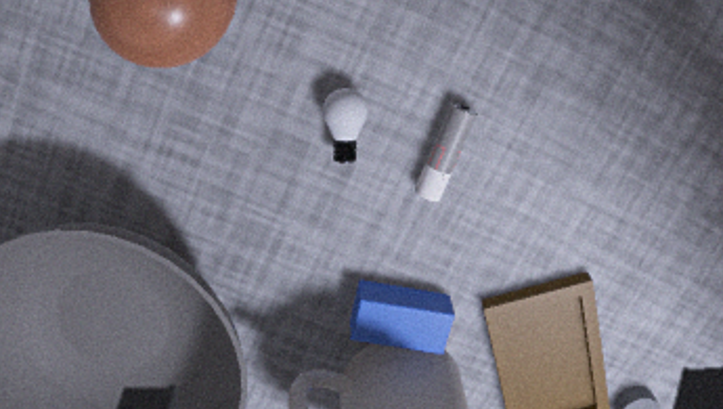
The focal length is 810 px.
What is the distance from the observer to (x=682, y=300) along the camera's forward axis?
459 mm

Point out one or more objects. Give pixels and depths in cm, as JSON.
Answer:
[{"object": "battery", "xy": [445, 152], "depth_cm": 40.2}, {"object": "bowl", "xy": [86, 340], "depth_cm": 44.9}, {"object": "tray", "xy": [550, 357], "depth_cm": 46.7}, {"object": "bulb", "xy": [344, 122], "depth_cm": 38.6}, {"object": "block", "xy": [401, 317], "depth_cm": 42.9}]

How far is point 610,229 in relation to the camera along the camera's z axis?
438 millimetres

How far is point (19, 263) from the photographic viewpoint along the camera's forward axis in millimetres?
408

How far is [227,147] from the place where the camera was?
16.20 inches
